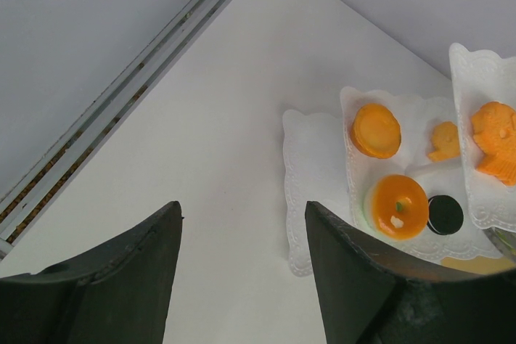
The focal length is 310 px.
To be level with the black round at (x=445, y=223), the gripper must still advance 4 in.
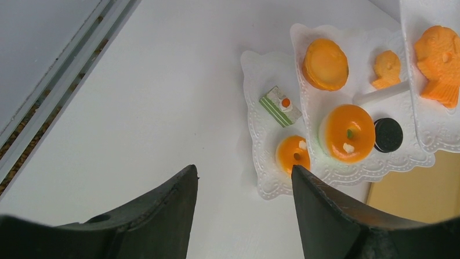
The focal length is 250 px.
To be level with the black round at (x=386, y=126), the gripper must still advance 5 in.
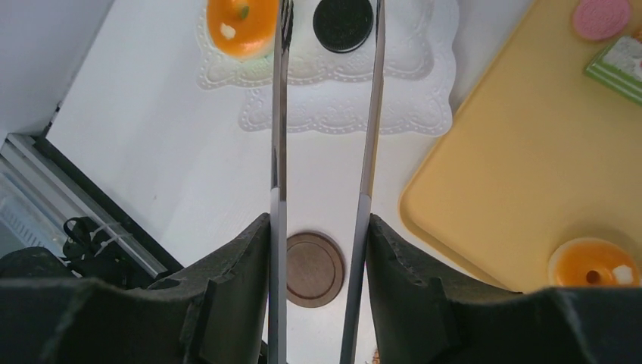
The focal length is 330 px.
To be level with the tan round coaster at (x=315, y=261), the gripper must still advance 4 in.
